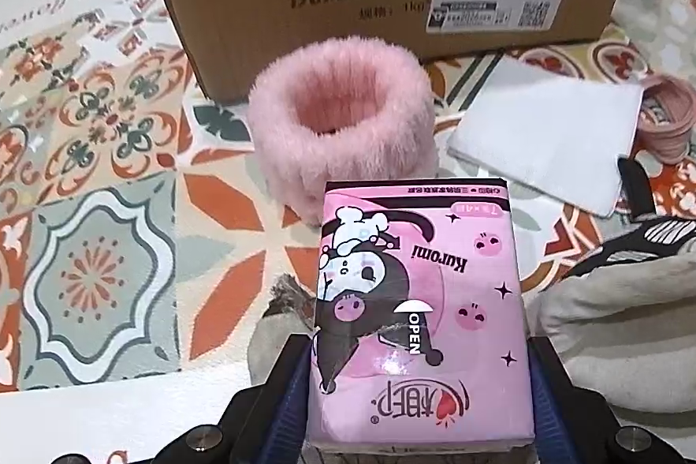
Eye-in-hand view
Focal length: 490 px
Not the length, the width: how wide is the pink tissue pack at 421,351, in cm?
Roughly 4.8cm.

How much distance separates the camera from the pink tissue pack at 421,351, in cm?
I'd estimate 10.4cm.

